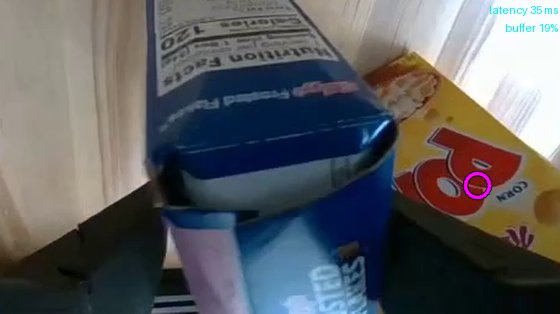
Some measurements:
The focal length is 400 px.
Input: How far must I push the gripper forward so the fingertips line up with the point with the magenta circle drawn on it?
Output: The approach-axis offset between the TCP and the point with the magenta circle drawn on it is 0.024 meters.
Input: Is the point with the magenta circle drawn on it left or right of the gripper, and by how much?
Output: Taken left-right from the claw, the point with the magenta circle drawn on it is located 0.076 meters right.
